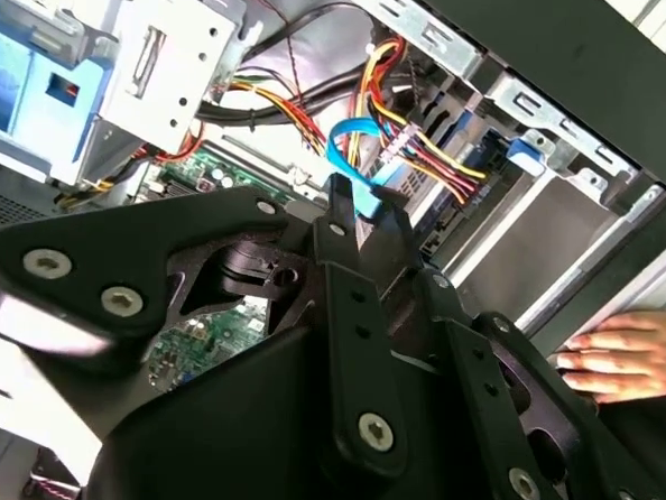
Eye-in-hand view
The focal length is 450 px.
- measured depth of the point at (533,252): 11 inches
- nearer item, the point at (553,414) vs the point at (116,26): the point at (553,414)
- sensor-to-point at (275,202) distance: 5 inches
